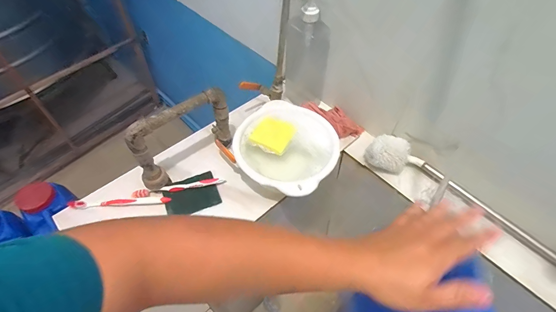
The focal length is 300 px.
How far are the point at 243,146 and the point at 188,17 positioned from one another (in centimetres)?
109.5

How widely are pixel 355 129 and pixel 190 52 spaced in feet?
4.04

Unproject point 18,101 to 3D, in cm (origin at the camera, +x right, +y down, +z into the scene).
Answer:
(-119.0, -24.8, 137.9)

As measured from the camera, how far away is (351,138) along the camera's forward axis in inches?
27.63

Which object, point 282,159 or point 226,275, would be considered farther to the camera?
point 282,159

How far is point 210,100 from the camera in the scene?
546mm

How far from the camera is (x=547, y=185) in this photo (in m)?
0.50

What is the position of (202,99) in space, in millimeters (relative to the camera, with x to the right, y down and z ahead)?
(-137, -102, 542)

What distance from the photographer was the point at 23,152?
5.179 feet

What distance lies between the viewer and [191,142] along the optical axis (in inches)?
27.27

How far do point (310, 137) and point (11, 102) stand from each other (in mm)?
1476

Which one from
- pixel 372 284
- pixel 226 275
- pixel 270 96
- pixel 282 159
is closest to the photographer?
pixel 226 275

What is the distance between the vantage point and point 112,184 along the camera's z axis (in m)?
0.62

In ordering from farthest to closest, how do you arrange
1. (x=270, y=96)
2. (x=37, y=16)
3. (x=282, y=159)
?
(x=37, y=16) > (x=270, y=96) > (x=282, y=159)

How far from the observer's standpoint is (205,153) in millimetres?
660

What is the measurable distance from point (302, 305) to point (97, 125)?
158.2cm

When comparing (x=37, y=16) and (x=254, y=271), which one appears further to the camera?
(x=37, y=16)

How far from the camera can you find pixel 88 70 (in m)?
1.49

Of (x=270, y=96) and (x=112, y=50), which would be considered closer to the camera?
(x=270, y=96)

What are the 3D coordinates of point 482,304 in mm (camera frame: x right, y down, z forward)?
(202, 146, 297)

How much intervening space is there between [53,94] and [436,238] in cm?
177.2

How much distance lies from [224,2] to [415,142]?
3.824 ft

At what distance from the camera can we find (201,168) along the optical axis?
0.64 meters
